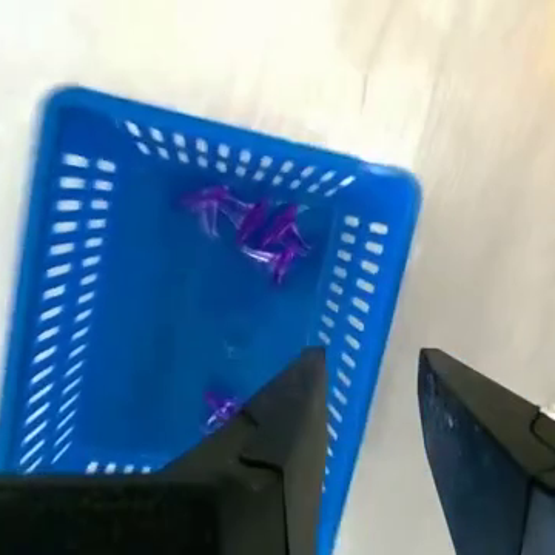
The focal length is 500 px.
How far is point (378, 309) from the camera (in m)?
0.17
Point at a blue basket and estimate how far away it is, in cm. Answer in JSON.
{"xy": [156, 318], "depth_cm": 20.4}
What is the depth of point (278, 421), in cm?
7.1
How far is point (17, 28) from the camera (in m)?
0.18
